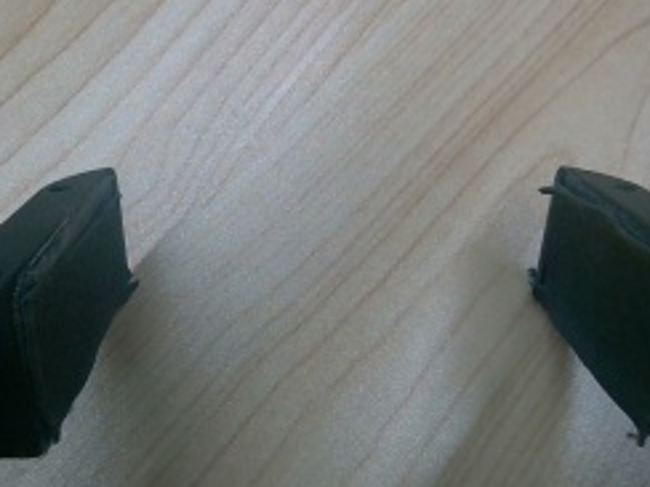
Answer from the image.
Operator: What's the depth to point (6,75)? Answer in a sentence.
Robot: Along the camera's viewing axis, point (6,75) is 12 centimeters out.
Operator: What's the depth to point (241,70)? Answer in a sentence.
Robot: Along the camera's viewing axis, point (241,70) is 12 centimeters out.
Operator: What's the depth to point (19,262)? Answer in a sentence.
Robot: Along the camera's viewing axis, point (19,262) is 6 centimeters out.
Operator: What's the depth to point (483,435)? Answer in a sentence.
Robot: Along the camera's viewing axis, point (483,435) is 10 centimeters out.
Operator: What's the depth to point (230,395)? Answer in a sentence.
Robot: Along the camera's viewing axis, point (230,395) is 10 centimeters out.
